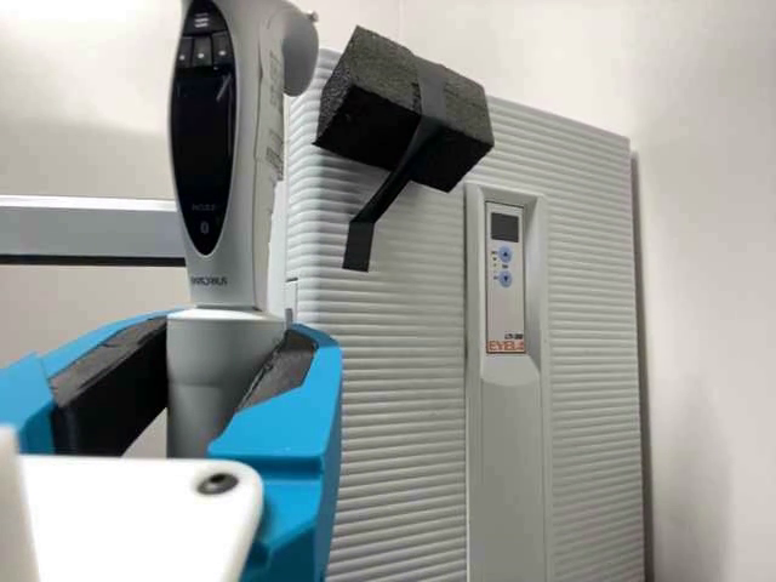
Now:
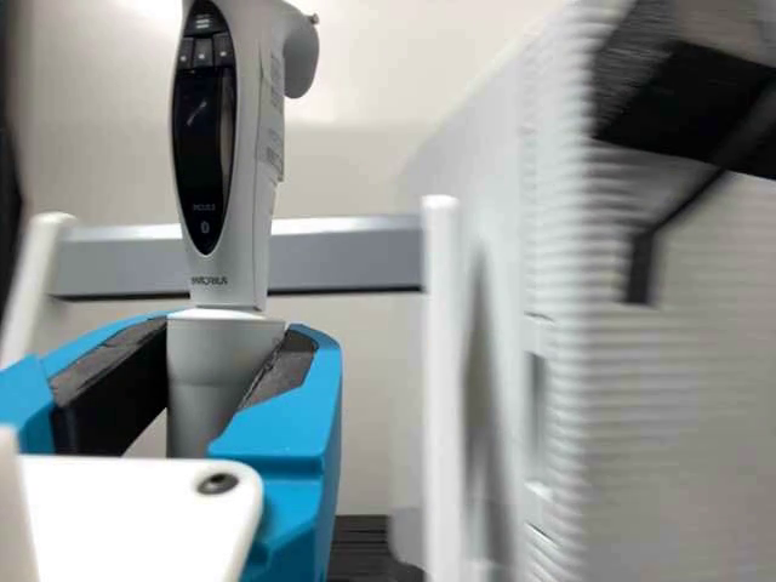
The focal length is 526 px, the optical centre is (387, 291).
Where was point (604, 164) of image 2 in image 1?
[331, 168]
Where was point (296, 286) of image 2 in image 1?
[86, 257]
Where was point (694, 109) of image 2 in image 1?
[377, 134]
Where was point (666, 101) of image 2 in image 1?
[358, 126]
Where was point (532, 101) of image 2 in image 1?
[290, 119]
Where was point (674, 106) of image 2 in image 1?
[364, 130]
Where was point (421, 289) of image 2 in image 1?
hidden
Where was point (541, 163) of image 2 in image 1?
[293, 165]
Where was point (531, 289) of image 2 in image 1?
[288, 260]
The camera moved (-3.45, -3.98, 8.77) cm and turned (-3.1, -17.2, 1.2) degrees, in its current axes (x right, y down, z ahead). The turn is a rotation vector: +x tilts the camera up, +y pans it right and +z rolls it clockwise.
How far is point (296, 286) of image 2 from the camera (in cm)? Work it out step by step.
In image 1: (86, 257)
Lens distortion: small
Without the rotation = (86, 257) rotated by (3.1, 17.2, -1.2) degrees = (268, 238)
Shift in y = 238 - 286 = -48 px
Pixels from centre = 238 - 291 = -53 px
Depth = (focal length · move down - pixels from centre · move ahead) / shift = (526 · (-3.98) - (-53) · 8.77) / (-48) = (-2093.48 - (-464.81)) / (-48) = -1628.67 / (-48) = 33.9 cm
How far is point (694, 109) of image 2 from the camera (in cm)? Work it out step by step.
In image 1: (377, 134)
Lens distortion: small
Without the rotation = (377, 134) rotated by (3.1, 17.2, -1.2) degrees = (536, 94)
Shift in x = 536 - 694 = -158 px
Pixels from centre = 536 - 387 = 149 px
Depth = (focal length · move right - pixels from centre · move ahead) / shift = (526 · (-3.45) - 149 · 8.77) / (-158) = (-1814.7 - 1306.73) / (-158) = -3121.43 / (-158) = 19.8 cm
